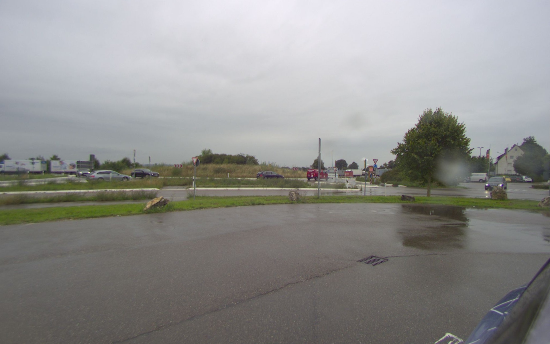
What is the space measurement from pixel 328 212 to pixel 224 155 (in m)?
57.0

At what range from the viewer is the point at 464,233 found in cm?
1715

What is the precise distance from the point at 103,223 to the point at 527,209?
16351 mm

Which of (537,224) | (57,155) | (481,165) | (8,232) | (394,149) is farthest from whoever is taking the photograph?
(57,155)

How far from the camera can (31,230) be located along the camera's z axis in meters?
6.25

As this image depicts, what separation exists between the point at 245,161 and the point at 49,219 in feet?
196

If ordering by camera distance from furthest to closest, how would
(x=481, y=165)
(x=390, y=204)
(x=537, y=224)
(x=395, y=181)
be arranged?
(x=481, y=165)
(x=395, y=181)
(x=390, y=204)
(x=537, y=224)

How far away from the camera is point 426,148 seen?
57.2 ft

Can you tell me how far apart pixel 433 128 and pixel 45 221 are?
1894 cm

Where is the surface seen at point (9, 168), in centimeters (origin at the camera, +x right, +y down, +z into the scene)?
(-6035, 1, 6566)

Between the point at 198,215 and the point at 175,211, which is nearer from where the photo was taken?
the point at 198,215

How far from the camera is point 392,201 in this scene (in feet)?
43.4

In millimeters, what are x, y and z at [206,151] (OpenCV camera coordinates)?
(-16361, -4096, 71414)

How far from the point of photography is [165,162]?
57.7m

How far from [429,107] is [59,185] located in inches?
1268

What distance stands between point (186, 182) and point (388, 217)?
27592 millimetres

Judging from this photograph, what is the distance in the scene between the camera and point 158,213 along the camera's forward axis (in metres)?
8.85

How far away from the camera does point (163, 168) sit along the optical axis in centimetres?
4988

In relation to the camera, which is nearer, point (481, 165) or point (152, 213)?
point (152, 213)

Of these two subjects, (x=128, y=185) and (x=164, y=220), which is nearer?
(x=164, y=220)

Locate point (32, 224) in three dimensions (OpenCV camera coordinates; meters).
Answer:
(-5.73, 1.29, 6.82)

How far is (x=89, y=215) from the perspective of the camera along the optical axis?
807 cm

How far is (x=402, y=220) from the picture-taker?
831 cm
